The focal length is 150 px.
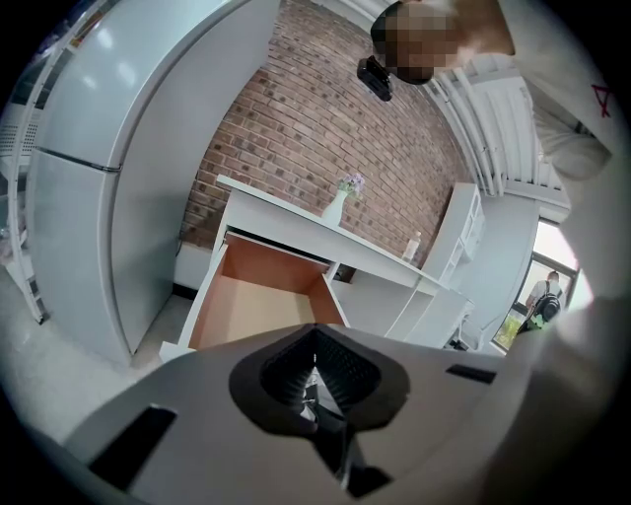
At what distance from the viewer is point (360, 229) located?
107.9 cm

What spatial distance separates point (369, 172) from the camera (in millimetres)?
950

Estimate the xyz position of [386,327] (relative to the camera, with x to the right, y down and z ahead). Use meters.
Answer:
(0.383, 0.420, 0.711)

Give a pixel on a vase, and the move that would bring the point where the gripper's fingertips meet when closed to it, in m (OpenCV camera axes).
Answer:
(338, 206), offset (0.111, -0.286, 0.655)

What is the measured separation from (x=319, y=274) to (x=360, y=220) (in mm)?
748

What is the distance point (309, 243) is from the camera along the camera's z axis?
0.366 meters

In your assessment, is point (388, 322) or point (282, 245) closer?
point (282, 245)

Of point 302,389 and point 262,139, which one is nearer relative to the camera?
point 302,389

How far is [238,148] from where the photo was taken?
0.641 metres

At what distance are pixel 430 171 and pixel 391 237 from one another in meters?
0.819

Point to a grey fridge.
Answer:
(98, 198)

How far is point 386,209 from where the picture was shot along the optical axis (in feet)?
3.648

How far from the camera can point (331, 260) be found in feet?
1.405

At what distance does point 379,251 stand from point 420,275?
1.406 feet

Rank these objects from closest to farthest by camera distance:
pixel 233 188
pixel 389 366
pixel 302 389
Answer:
pixel 389 366 → pixel 302 389 → pixel 233 188

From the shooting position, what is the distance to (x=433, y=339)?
1110 mm

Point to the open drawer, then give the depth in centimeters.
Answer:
[251,305], 34.3 centimeters

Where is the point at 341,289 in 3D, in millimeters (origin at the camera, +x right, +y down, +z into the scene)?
(180, 277, 1031)

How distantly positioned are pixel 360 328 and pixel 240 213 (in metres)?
0.918

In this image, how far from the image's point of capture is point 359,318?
895 millimetres
